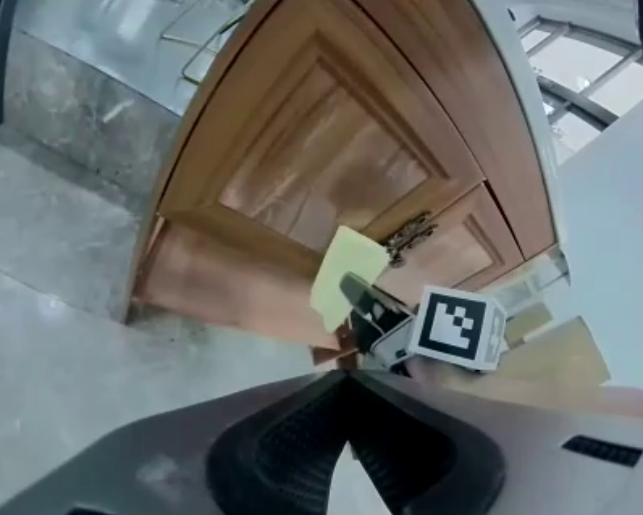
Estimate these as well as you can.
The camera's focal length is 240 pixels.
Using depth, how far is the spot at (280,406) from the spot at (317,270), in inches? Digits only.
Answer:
11
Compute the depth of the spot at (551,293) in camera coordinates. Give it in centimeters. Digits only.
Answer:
162
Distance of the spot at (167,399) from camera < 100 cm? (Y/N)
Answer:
Y.
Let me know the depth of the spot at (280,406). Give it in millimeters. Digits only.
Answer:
75
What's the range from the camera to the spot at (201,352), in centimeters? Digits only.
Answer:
56
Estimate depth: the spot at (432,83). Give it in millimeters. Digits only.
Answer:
170
